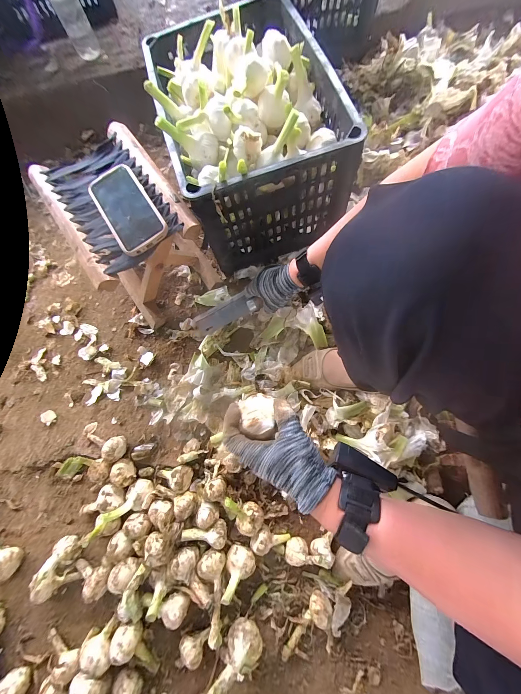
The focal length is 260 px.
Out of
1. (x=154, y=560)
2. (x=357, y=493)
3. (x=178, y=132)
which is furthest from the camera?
(x=154, y=560)

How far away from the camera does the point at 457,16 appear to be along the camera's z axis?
704mm

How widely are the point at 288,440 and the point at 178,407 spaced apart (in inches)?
12.71

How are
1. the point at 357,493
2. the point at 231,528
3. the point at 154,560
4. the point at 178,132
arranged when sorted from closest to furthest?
the point at 357,493, the point at 178,132, the point at 154,560, the point at 231,528

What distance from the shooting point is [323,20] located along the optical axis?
60.0 cm

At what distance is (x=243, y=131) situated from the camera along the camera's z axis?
15.01 inches

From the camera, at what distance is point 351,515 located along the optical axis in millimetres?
236

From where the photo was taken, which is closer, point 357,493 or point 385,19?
point 357,493

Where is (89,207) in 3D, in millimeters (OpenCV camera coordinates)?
(-290, -237, 435)

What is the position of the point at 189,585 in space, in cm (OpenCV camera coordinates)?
(-12.0, 40.0, 43.2)

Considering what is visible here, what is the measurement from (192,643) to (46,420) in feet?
1.622

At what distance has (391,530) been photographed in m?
0.227

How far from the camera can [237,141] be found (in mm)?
390

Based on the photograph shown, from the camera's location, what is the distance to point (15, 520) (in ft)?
1.668

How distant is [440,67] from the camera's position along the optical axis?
597mm

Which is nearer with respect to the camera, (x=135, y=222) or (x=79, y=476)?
(x=135, y=222)

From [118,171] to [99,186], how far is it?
4.1 centimetres

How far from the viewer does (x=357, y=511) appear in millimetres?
239

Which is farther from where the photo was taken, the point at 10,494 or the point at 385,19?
the point at 385,19

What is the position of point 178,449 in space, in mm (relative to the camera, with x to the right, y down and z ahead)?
(-160, 201, 502)

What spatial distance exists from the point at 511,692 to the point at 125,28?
1404mm

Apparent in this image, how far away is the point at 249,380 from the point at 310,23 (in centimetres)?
85.3

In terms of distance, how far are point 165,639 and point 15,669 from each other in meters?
0.259
